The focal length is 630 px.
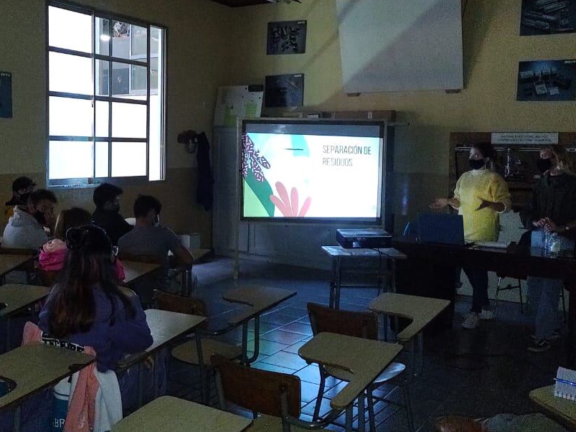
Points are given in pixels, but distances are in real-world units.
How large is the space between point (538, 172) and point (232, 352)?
4.36 meters

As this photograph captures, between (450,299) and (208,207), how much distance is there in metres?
3.56

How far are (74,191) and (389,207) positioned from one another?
11.0ft

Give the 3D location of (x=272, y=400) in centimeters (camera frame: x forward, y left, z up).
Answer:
(212, 5, -60)

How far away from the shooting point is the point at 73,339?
2344 millimetres

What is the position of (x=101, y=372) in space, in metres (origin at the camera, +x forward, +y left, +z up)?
(2.33, 0.70, -0.58)

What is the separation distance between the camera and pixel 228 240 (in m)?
8.05

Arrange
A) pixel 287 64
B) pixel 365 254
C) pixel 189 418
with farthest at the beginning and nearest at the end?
pixel 287 64 → pixel 365 254 → pixel 189 418

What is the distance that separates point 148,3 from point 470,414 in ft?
17.5

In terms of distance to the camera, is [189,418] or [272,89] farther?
[272,89]

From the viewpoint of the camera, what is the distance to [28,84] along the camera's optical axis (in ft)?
18.2

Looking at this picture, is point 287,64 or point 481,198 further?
point 287,64

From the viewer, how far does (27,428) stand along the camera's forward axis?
7.42ft

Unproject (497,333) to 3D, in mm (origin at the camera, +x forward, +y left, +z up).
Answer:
(5195, -1619, -908)

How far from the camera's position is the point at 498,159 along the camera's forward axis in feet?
21.7

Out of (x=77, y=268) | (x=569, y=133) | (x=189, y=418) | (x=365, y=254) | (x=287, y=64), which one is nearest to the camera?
(x=189, y=418)

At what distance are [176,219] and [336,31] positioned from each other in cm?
293

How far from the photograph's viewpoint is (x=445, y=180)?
23.1 feet

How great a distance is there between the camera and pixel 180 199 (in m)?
7.61

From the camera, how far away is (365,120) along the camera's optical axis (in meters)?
6.80

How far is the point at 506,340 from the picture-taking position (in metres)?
5.01

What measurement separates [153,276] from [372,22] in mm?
4229

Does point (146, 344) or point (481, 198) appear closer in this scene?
point (146, 344)
